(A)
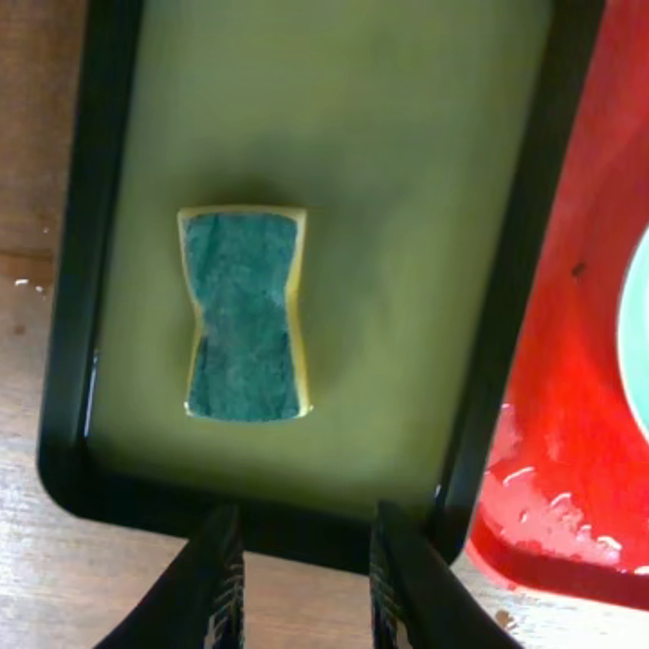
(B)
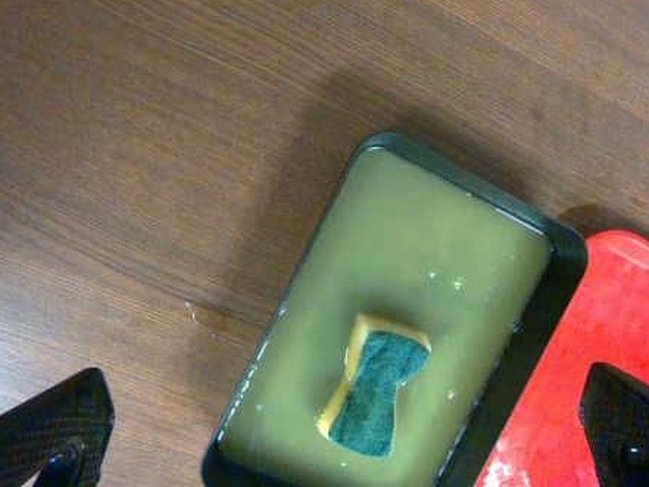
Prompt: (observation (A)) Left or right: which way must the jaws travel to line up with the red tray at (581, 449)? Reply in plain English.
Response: From what I can see, right.

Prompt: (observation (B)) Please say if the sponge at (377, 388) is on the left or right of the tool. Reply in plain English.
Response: From what I can see, right.

